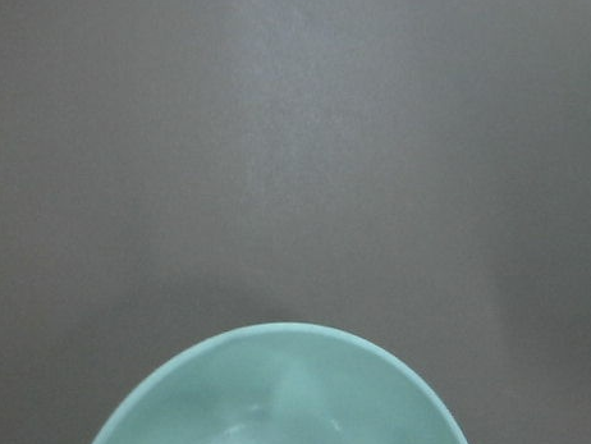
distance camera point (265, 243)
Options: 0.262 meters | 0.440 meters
0.262 meters

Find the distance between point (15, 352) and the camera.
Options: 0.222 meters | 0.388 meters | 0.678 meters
0.222 meters

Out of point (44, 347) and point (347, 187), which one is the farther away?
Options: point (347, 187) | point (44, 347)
point (347, 187)

